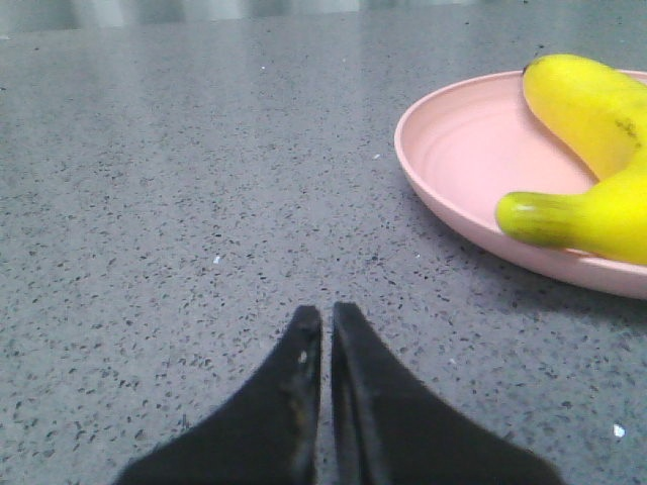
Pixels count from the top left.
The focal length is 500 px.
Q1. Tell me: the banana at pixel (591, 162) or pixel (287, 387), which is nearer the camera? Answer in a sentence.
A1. Between the banana at pixel (591, 162) and pixel (287, 387), the one more in the foreground is pixel (287, 387).

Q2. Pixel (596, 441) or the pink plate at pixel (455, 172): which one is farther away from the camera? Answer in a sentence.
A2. Given pixel (596, 441) and the pink plate at pixel (455, 172), the farther one from the lens is the pink plate at pixel (455, 172).

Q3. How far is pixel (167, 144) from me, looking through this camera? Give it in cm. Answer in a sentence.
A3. Pixel (167, 144) appears at a camera distance of 32.2 cm.

